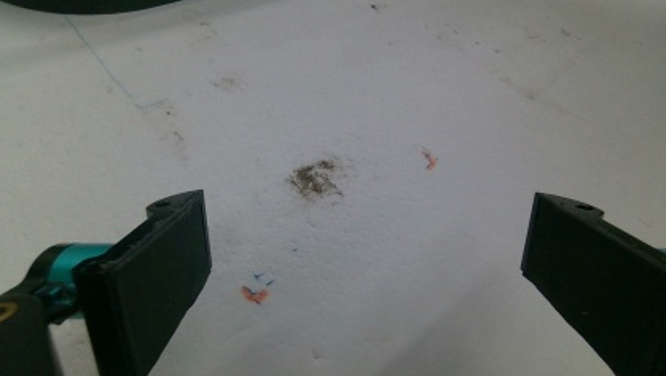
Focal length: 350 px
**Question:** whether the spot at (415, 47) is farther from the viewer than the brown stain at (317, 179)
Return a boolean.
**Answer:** true

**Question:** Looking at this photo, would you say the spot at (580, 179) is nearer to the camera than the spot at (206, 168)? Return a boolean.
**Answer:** false

